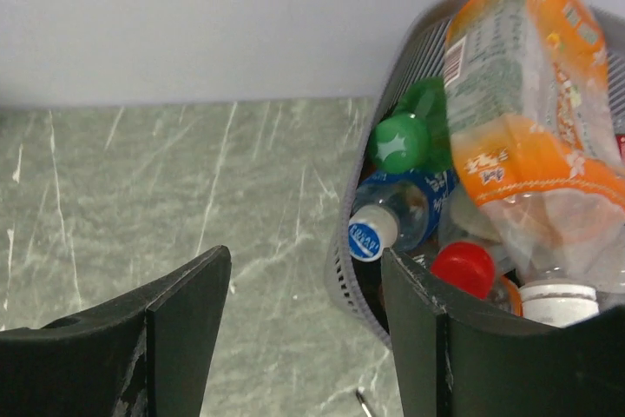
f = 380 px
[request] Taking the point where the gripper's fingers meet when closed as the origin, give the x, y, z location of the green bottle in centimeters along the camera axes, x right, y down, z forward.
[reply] [5.3, -5.5, 5.1]
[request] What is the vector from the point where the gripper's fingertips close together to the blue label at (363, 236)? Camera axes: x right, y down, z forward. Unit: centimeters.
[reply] [3.3, 0.0, 8.5]
